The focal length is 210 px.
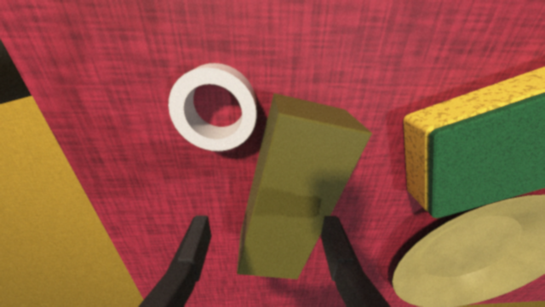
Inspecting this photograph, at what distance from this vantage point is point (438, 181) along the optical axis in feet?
0.43

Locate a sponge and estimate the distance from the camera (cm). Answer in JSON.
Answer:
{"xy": [478, 146], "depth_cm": 12.1}

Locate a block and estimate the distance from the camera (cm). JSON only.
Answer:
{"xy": [296, 183], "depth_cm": 11.7}

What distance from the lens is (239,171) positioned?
15.9 centimetres

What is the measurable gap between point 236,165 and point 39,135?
1.15 m

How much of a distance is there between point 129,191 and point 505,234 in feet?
1.16

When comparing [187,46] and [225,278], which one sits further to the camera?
[225,278]

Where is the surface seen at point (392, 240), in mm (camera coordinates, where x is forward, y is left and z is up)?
(210, -121, -89)

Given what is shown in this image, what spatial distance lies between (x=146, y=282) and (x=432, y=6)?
1.083 ft

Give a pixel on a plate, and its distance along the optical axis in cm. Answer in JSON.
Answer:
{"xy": [476, 255], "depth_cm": 22.4}

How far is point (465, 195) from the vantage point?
14.0 cm

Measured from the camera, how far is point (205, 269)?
0.22m

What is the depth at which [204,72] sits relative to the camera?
0.344ft

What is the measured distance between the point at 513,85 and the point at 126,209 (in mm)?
283

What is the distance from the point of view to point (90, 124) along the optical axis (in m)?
0.13

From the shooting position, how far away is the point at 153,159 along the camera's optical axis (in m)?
0.15

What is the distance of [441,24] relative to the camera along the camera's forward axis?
0.12 metres

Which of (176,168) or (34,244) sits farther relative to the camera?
(34,244)

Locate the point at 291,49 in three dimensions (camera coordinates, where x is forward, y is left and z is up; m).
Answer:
(0.119, -0.011, 0.059)
